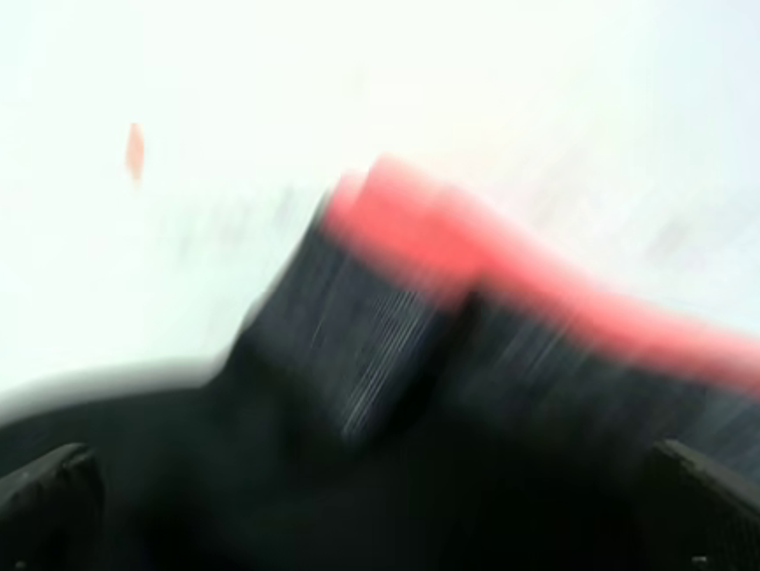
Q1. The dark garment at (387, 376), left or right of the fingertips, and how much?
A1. right: 0.4 cm

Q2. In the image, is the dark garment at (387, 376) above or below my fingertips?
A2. above

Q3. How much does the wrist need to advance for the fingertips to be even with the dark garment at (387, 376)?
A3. 4.5 cm

